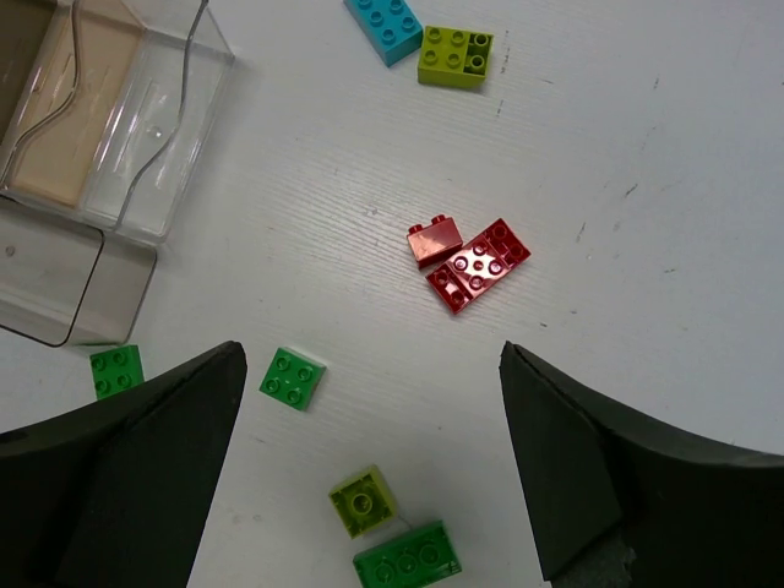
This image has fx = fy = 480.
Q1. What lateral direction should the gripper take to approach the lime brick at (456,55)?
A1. right

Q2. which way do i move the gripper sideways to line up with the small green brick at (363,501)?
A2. left

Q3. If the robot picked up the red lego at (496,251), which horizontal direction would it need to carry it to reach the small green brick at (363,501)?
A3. left

